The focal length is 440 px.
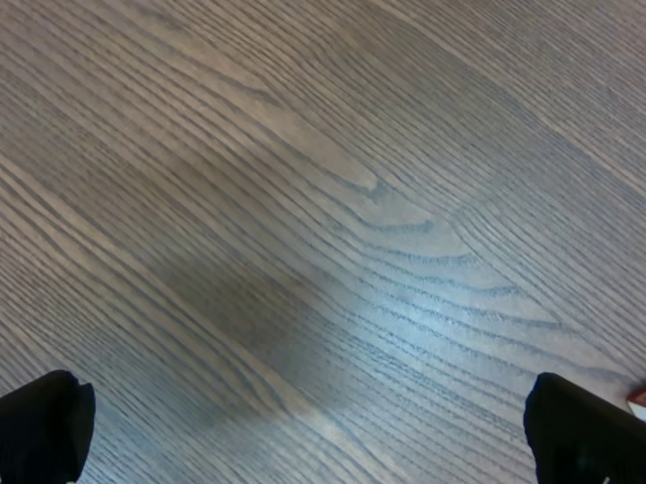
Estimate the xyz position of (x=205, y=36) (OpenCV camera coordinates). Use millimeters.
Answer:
(-70, -122, 254)

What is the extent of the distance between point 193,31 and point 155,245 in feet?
0.422

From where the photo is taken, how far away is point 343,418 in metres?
0.242

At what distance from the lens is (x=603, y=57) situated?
0.277 m

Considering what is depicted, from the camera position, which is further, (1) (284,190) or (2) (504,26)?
(2) (504,26)

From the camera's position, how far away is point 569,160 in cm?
26.9

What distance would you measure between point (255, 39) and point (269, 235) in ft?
0.386

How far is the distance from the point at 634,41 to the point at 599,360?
19.6cm

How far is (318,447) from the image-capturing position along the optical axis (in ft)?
0.785

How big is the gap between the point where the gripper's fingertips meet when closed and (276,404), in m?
0.155

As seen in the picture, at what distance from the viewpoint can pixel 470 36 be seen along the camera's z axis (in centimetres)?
27.0

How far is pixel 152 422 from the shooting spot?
231 millimetres

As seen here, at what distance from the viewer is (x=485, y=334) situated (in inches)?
10.01

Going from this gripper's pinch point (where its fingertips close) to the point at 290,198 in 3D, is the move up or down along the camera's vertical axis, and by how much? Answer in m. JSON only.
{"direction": "up", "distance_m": 0.059}

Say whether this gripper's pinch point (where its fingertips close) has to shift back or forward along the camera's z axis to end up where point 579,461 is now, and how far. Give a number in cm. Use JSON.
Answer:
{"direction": "back", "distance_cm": 1.9}

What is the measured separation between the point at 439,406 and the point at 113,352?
18.3 centimetres

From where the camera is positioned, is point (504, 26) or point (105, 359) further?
point (504, 26)

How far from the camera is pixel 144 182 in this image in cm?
24.2

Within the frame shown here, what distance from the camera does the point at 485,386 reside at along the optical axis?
252mm

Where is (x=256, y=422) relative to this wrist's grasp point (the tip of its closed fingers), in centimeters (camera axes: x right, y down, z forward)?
(-2.9, 6.5, 14.2)

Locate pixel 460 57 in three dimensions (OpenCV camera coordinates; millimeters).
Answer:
(83, -111, 268)

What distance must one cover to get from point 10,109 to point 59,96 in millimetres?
29

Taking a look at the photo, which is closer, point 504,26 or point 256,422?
point 256,422

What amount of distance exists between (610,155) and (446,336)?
0.149m

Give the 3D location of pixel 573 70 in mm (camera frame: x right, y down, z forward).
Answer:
(152, -104, 274)
